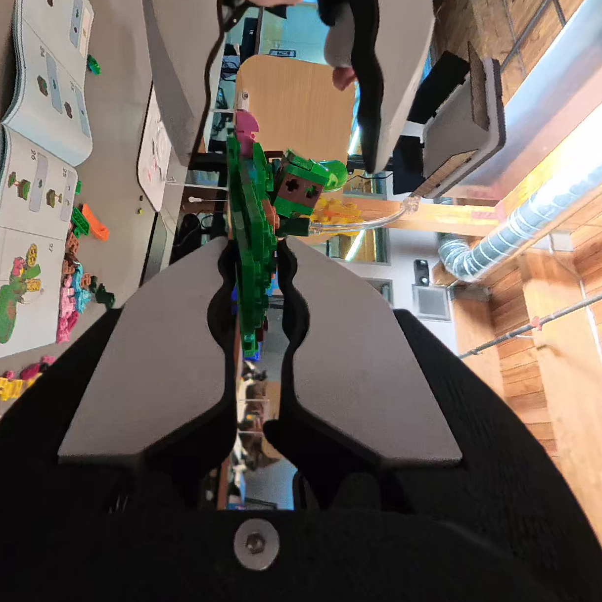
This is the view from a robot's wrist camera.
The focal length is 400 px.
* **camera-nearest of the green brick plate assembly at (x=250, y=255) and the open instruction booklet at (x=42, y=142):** The green brick plate assembly.
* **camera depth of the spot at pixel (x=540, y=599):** 52mm.
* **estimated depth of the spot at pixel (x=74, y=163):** 405mm.
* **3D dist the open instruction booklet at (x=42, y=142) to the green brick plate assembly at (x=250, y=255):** 356mm.
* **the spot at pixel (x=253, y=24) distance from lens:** 2848mm.
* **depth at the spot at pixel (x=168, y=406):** 71mm.
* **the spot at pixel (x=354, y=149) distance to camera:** 2672mm.
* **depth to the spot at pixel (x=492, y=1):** 4514mm.
